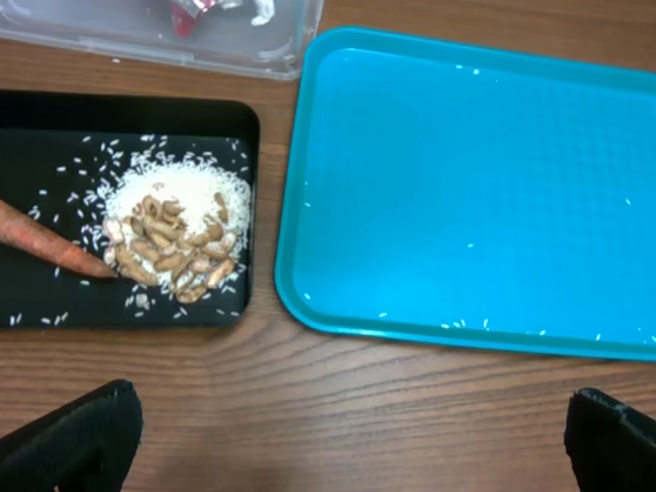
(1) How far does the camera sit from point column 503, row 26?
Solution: 478mm.
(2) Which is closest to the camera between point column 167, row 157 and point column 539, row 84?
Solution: Point column 167, row 157.
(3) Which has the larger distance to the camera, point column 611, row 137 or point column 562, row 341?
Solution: Point column 611, row 137.
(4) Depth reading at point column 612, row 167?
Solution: 423mm.
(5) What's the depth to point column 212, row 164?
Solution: 391mm.
